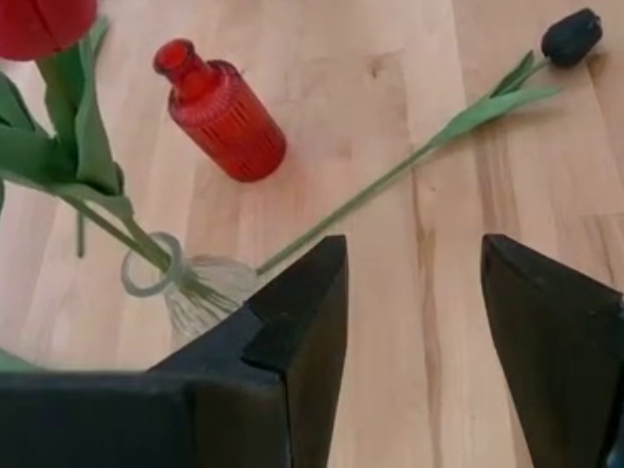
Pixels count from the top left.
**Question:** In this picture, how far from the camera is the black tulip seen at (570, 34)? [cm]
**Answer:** 39.0 cm

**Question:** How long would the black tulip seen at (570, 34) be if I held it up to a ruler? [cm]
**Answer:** 4.4 cm

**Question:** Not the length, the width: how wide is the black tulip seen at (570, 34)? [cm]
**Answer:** 3.2 cm

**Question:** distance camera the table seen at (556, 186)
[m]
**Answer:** 0.372 m

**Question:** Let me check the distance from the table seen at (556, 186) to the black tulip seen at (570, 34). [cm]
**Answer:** 11.3 cm

